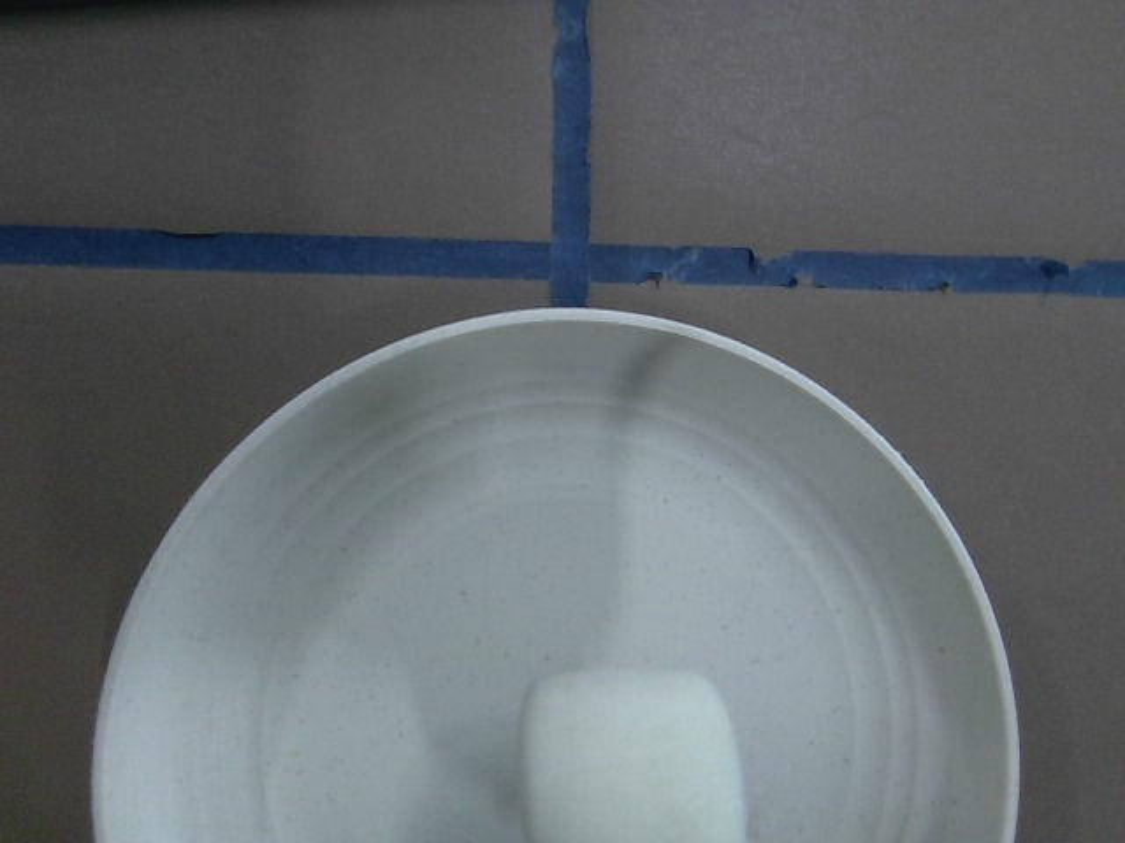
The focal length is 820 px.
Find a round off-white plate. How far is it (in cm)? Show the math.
Location: (352, 580)
Edges: (143, 576), (978, 576)
Apparent size = 978 - 143 = 835 px
Physical size ≈ 19.0 cm
Distance from the camera = focal length × physical size / apparent size = 820 × 19.0 / 835 = 18.7 cm
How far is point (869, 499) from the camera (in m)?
0.198
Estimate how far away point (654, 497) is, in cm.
20.7
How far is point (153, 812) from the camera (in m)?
0.182
